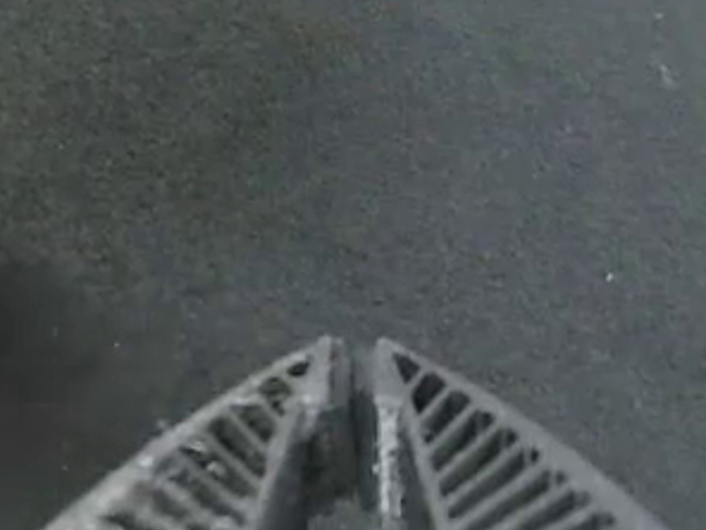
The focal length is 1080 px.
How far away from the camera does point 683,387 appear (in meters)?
0.252

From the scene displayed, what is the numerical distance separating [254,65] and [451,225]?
0.221ft

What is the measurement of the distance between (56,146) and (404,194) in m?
0.083

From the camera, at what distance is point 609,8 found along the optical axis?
33.2 centimetres

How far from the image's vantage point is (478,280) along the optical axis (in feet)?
0.843

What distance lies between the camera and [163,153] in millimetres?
258

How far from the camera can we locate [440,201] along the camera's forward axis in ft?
0.880

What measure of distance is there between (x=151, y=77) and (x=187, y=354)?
79 millimetres

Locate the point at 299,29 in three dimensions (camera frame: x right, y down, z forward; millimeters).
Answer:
(-15, -64, 292)

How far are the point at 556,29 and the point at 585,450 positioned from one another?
0.140m

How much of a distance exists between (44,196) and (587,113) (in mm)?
148

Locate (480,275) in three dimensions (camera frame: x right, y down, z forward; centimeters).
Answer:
(3.0, 0.3, 25.8)

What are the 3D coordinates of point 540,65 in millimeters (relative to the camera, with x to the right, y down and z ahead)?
(54, -58, 307)

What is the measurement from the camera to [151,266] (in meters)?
0.240

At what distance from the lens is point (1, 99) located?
257mm

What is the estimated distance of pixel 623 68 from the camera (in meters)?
0.316

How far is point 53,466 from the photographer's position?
0.688 ft

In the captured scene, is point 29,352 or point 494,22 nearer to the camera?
point 29,352

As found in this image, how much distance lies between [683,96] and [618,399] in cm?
11.2
